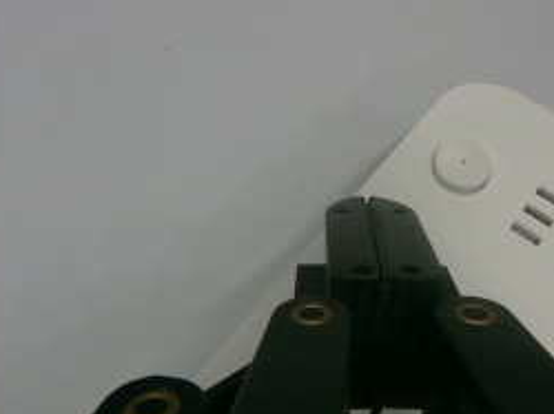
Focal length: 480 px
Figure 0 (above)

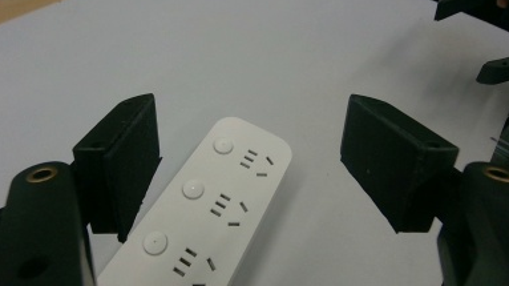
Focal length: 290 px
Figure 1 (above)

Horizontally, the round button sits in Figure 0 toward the right.
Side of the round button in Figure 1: left.
